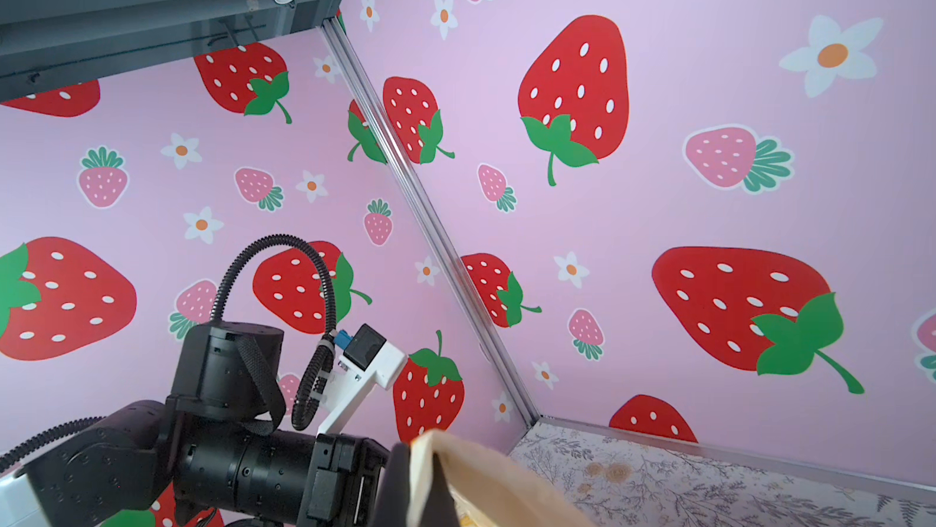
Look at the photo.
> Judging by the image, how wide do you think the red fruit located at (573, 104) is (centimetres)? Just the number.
16
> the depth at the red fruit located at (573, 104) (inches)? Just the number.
22
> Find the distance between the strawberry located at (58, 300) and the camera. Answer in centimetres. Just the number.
60
